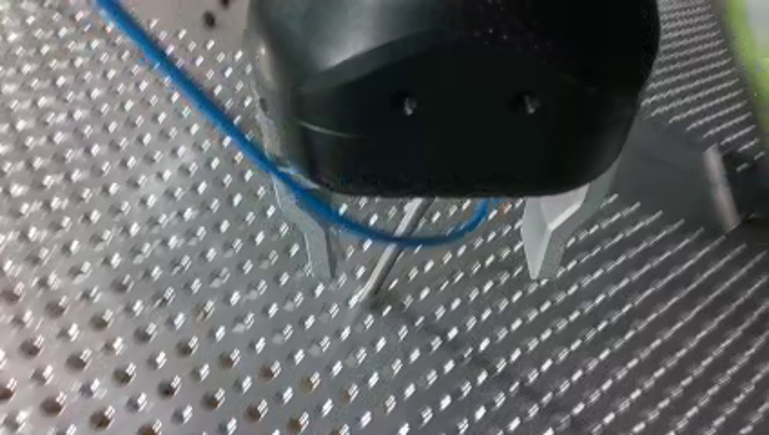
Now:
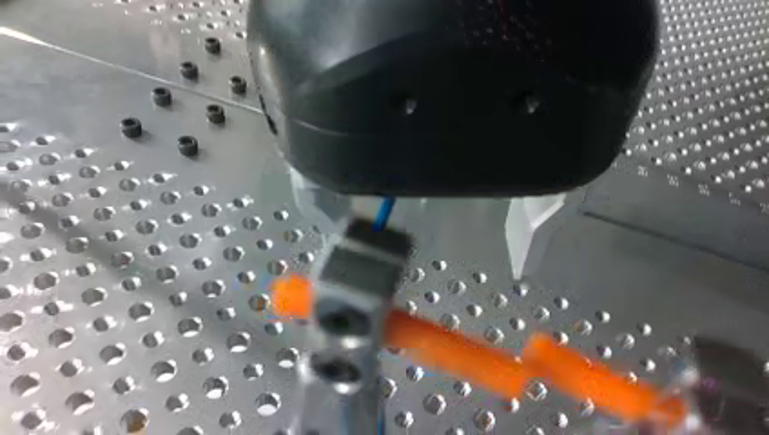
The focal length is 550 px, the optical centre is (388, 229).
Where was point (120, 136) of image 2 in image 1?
[198, 28]
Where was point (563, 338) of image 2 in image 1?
hidden
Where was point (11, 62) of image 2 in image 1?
out of view
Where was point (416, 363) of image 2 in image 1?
hidden
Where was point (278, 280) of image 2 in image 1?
hidden
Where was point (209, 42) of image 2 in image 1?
out of view
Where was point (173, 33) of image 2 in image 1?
out of view
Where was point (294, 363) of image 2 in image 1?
hidden
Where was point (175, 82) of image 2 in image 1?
out of view
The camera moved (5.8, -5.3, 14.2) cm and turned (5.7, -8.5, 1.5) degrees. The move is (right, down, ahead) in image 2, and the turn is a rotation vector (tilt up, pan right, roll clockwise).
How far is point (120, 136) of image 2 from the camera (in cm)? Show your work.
In image 1: (198, 28)
Lens distortion: small
Without the rotation = (198, 28) rotated by (-5.7, 8.5, -1.5) degrees = (286, 98)
Shift in x = 286 - 120 = 166 px
Pixels from centre = 286 - 388 = -102 px
Depth = (focal length * move right - pixels from centre * move ahead) / shift = (550 * 5.8 - (-102) * 14.2) / 166 = (3190 - (-1448.4)) / 166 = 4638.4 / 166 = 27.9 cm
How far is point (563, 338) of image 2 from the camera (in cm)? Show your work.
In image 1: hidden, so can't triangulate
Depth by eye ~ 24.8 cm
